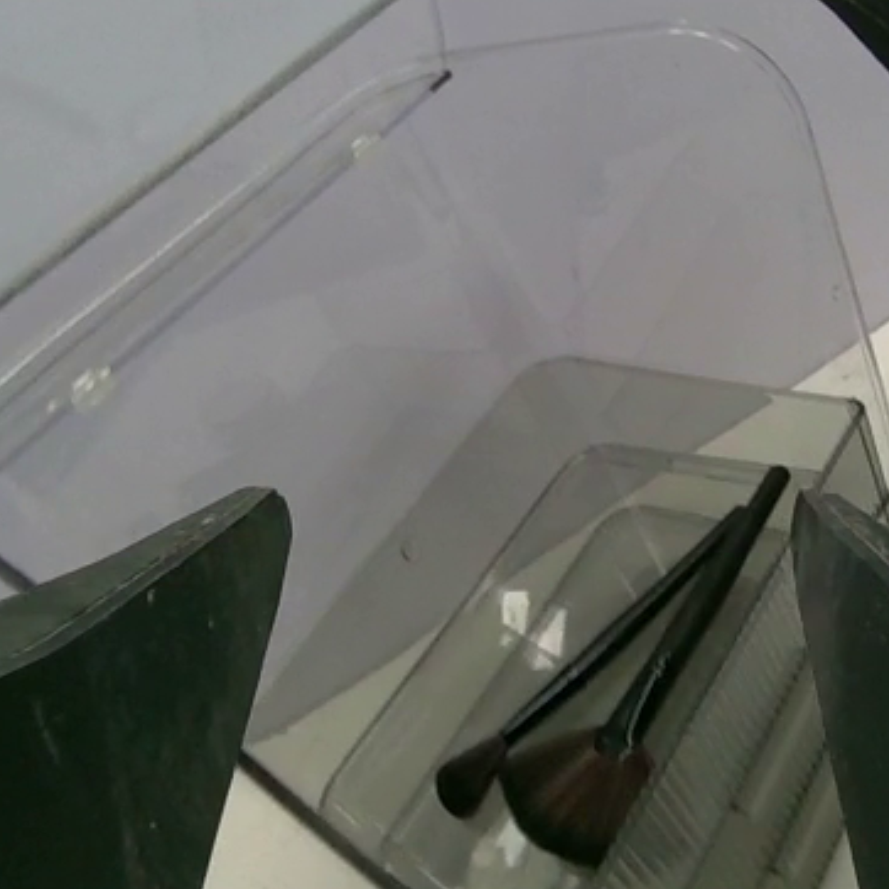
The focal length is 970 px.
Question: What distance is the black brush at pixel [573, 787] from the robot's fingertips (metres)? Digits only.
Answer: 0.235

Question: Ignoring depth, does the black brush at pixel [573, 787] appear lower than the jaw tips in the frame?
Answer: yes

